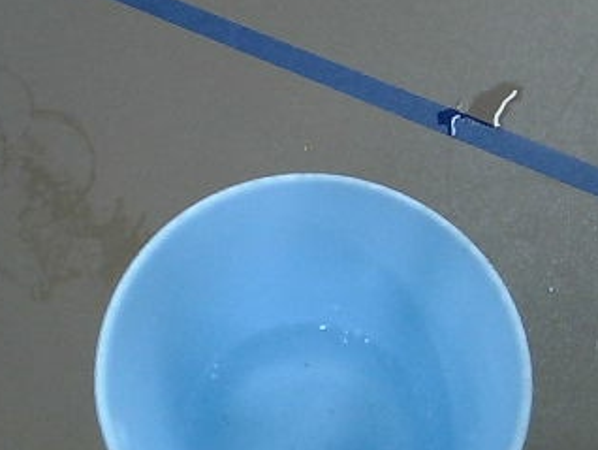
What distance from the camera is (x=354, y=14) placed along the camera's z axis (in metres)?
0.303

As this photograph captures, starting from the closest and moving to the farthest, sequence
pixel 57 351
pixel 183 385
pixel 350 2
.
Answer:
pixel 183 385, pixel 57 351, pixel 350 2

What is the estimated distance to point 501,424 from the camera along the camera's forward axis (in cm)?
17.0

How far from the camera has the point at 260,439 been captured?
225mm

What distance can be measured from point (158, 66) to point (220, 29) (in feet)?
0.086

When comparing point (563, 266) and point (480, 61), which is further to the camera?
point (480, 61)

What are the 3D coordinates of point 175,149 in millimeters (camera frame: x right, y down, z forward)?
(-40, -24, 276)

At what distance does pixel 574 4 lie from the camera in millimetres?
305

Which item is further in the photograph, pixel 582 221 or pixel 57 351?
pixel 582 221

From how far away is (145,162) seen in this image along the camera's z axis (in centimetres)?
27.4

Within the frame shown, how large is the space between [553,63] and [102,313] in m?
0.168

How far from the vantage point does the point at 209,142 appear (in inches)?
10.94

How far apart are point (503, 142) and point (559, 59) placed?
0.040 m

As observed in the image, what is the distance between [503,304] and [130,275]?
0.072m

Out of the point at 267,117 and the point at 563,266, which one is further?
the point at 267,117

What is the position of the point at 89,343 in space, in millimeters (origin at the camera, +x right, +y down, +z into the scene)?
(-60, 34, 245)

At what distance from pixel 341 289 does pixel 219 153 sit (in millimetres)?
86

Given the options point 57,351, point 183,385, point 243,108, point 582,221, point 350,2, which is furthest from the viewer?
point 350,2

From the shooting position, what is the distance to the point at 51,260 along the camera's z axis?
257 millimetres

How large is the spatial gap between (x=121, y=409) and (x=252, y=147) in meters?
0.129

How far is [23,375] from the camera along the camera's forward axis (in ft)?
0.788

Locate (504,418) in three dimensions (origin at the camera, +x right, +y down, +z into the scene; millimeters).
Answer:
(39, 37, 168)

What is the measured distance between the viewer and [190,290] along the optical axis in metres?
0.189
